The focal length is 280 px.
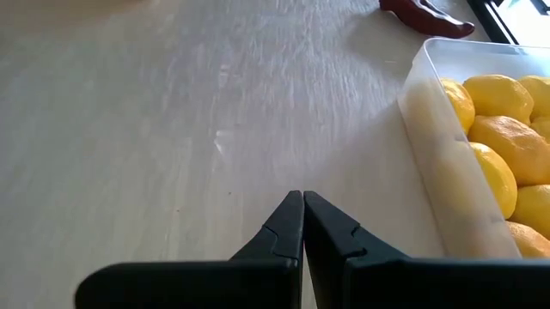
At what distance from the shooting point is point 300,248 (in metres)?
0.06

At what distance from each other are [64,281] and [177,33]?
0.26 meters

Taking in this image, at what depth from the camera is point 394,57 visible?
347mm

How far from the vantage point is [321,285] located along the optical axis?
0.08 m

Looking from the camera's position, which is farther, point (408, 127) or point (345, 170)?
point (408, 127)

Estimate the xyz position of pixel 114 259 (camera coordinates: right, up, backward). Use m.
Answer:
(-0.115, -0.073, -0.191)

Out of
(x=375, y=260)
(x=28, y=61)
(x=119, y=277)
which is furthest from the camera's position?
(x=28, y=61)

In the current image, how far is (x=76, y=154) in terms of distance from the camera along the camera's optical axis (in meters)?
0.23

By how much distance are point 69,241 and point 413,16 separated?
1.455 ft

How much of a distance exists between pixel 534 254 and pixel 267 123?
8.65 inches

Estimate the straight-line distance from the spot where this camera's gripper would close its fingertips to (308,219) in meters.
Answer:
0.03

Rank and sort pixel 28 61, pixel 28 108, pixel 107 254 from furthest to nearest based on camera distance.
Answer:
pixel 28 61 > pixel 28 108 > pixel 107 254

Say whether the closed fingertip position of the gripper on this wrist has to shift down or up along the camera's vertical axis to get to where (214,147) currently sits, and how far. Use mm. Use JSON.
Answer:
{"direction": "up", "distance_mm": 26}

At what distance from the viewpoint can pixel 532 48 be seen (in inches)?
11.18

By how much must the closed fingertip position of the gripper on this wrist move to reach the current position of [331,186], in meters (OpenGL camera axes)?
(0.034, -0.009, -0.134)

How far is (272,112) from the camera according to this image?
0.903 feet

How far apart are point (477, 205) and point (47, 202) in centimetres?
30.9

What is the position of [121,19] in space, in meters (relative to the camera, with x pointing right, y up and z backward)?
(-0.181, 0.156, -0.314)

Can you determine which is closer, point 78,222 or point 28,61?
point 78,222

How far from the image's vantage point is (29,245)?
0.19m

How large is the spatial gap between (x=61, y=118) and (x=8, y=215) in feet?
0.29

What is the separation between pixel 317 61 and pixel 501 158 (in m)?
0.20

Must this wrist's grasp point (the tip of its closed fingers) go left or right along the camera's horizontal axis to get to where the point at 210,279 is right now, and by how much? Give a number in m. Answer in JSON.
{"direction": "left", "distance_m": 0.019}

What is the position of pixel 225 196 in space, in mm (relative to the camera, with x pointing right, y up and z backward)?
(-44, -33, -226)

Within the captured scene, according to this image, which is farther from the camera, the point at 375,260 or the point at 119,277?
the point at 375,260

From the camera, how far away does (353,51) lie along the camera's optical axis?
0.34m

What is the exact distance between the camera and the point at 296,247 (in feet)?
0.21
